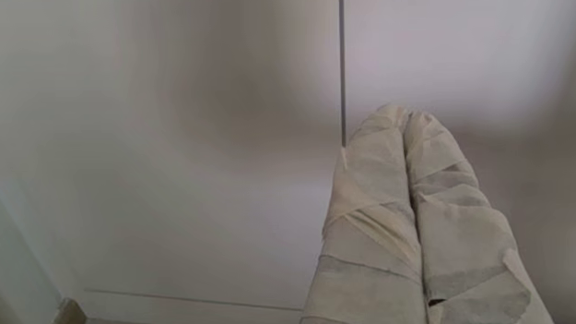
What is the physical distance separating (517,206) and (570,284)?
0.206m

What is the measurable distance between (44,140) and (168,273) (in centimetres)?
32.0

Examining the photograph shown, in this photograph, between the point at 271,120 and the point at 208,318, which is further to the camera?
the point at 208,318

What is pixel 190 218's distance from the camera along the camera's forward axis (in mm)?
898

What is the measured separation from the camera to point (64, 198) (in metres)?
0.904

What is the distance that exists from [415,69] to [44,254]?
703 millimetres

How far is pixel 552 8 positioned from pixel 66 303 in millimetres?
961

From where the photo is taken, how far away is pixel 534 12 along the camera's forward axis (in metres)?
0.560

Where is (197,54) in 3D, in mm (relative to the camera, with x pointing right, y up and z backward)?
(-96, 116, -672)

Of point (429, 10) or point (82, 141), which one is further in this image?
point (82, 141)

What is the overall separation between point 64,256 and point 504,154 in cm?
71.6

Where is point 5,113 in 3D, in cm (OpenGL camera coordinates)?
(-34.5, 6.1, -78.7)

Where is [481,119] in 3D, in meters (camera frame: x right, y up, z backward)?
(0.219, 0.049, -0.670)

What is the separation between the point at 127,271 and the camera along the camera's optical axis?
1.039m

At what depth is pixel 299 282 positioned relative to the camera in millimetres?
972

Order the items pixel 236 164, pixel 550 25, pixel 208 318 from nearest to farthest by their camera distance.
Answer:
pixel 550 25 → pixel 236 164 → pixel 208 318

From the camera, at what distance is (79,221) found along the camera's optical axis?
3.099 feet

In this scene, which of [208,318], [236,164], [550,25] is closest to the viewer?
[550,25]

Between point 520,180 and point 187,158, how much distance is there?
0.423 meters

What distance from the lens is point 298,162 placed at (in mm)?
772

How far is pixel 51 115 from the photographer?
30.64 inches

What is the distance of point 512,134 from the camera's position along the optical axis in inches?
26.68

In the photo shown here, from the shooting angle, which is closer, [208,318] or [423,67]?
[423,67]
